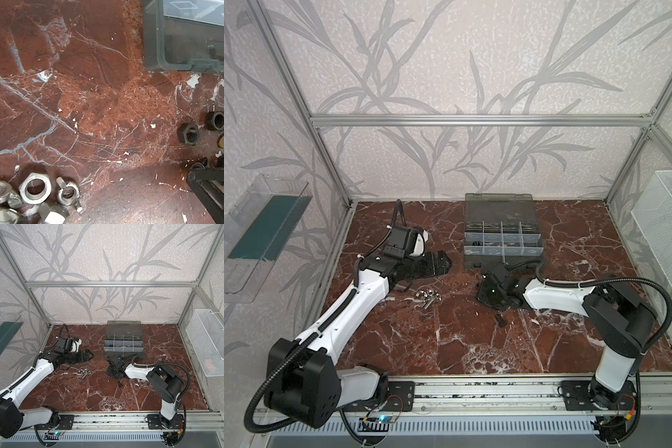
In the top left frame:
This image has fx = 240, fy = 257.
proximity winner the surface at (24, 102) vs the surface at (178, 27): the surface at (24, 102)
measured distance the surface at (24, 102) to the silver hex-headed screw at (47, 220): 9.7cm
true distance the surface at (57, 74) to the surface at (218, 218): 20.5cm
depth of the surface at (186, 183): 26.9cm
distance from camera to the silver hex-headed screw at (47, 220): 21.6cm
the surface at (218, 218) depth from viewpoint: 22.7cm
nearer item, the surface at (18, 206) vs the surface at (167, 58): the surface at (18, 206)
